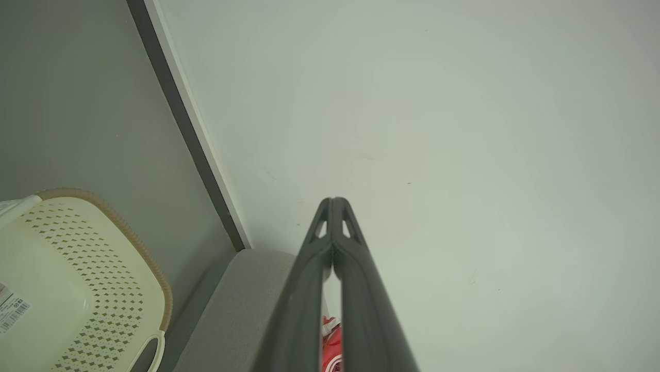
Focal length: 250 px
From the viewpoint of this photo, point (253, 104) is 0.562 m away.
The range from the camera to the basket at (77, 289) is 0.363 m.
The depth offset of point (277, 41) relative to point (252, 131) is -0.113 m.
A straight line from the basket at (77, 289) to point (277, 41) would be 0.546 m long.
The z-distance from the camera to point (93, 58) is 0.406 m.
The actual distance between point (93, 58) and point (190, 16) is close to 0.191 m.
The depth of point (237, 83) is 0.542 m.
